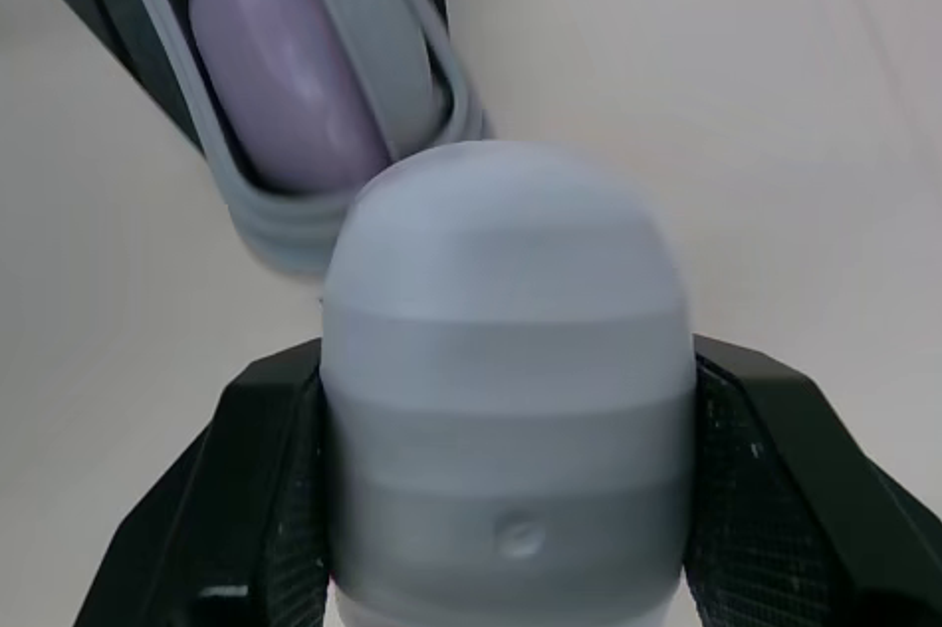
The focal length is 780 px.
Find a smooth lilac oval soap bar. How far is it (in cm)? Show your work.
Location: (280, 70)
Endpoints: (213, 81), (332, 28)
Size in pixels = sqrt((332 - 213)**2 + (81 - 28)**2) = 130 px
Real size ~ 1.9 cm
Distance = focal length * real size / size in pixels = 780 * 1.9 / 130 = 11.4 cm
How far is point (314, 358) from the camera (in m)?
0.087
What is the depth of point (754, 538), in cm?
6.8
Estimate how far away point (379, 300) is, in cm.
7.7
